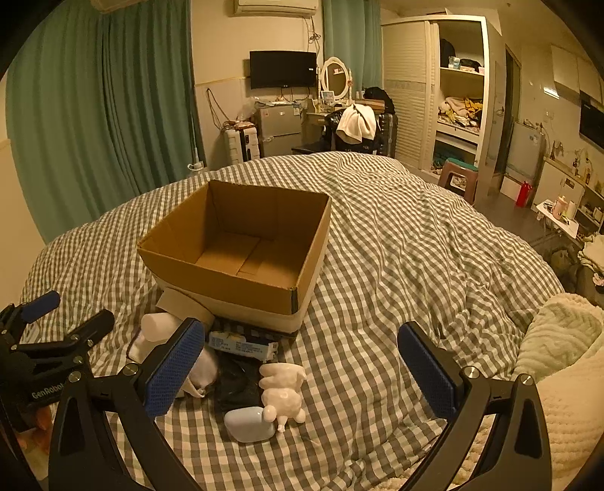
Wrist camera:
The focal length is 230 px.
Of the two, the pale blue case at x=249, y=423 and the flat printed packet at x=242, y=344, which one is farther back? I'd go with the flat printed packet.
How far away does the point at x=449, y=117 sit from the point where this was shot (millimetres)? About 1916 mm.
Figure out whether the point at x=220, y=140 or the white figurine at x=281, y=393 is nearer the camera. The white figurine at x=281, y=393 sits closer.
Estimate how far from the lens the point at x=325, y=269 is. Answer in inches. 14.7 in, roughly.
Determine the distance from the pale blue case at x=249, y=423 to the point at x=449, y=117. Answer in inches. I'd say 117.9 in.
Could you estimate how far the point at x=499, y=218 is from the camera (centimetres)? Roughly 176.6 cm from the viewpoint.
